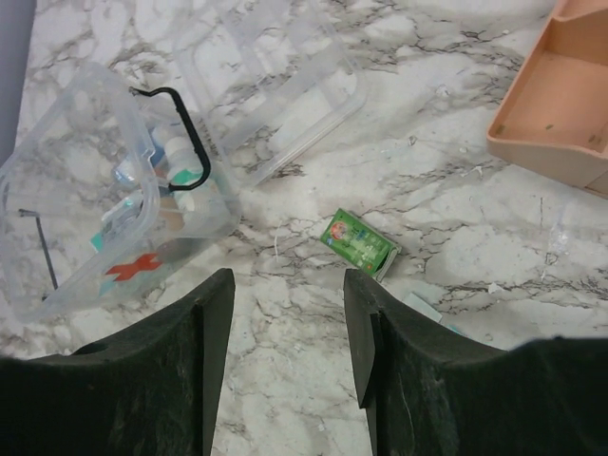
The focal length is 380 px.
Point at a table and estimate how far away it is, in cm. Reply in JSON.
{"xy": [285, 370], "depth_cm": 35.6}
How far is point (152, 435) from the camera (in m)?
0.069
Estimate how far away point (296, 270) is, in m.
0.356
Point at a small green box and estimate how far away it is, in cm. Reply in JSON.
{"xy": [358, 243], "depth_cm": 30.6}
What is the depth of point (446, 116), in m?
0.300
